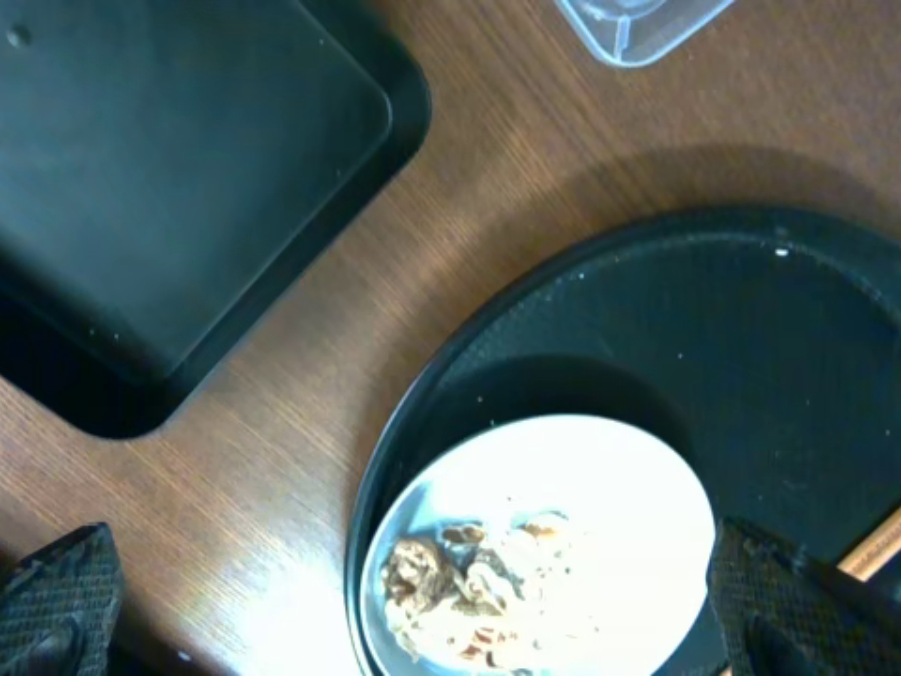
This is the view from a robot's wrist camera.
Question: up or down in the picture so the gripper points at the tray at [104, 160]
Answer: Go up.

Question: What's the left-right separation from the fingertips to the tray at [104, 160] (centimeters)?
Answer: Something like 12.6 cm to the left.

Question: What's the remaining forward stroke to the tray at [104, 160] (centimeters)?
Answer: Approx. 17.8 cm.

